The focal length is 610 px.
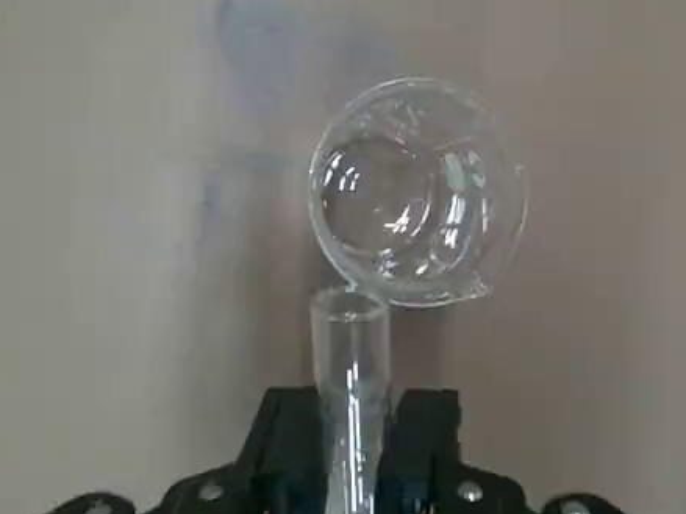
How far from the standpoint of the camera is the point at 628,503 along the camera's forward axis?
0.325 metres

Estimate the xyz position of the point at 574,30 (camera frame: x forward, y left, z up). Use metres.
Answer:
(0.300, -0.121, 0.118)

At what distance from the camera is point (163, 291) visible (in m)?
0.291

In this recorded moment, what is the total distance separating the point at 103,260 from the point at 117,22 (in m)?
0.108

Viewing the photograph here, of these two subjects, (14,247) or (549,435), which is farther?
(549,435)

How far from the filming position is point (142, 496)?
0.298 metres

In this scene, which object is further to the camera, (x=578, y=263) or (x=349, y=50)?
(x=578, y=263)

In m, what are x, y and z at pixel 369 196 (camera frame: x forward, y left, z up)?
(0.289, -0.013, 0.029)

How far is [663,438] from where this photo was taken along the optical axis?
1.063 feet

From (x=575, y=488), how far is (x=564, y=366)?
2.68 inches

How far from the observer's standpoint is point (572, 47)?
301 millimetres

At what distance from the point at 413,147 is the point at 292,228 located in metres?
0.070

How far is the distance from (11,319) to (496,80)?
25.5 cm

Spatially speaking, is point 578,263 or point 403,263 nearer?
point 403,263

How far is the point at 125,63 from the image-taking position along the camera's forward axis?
281 mm

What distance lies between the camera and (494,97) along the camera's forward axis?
0.980 ft

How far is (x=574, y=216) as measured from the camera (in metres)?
0.308

